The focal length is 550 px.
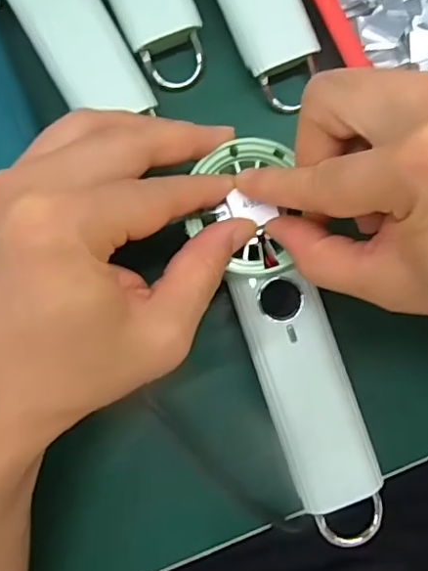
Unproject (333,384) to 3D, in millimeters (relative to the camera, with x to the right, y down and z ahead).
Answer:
(58, 47, 257)

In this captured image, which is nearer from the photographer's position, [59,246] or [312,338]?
[59,246]

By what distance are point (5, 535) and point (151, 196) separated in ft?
0.470

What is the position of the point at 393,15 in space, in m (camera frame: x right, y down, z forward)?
(0.100, -0.151, 0.291)

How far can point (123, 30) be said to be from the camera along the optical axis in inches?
11.58

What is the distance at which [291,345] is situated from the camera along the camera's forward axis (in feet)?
0.845

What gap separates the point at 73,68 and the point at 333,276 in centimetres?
17.4

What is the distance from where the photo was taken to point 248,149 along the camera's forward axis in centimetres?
25.3

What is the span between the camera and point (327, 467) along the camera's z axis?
0.831ft

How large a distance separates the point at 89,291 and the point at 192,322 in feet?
0.142

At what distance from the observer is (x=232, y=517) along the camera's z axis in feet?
0.966

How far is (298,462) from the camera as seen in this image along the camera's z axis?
257mm

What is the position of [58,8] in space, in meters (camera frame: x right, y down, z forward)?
(-0.078, -0.141, 0.281)

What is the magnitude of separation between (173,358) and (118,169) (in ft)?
0.247

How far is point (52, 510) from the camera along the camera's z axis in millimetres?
298

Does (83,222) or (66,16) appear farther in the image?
(66,16)

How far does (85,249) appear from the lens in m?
0.183

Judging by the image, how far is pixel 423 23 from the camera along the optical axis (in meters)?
0.293

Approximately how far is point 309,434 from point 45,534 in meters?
0.149

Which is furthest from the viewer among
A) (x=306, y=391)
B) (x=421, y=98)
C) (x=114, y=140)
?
(x=306, y=391)

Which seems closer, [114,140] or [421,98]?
[421,98]

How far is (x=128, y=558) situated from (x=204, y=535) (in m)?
0.040

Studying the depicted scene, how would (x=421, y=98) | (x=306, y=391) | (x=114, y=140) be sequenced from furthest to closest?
(x=306, y=391) > (x=114, y=140) > (x=421, y=98)
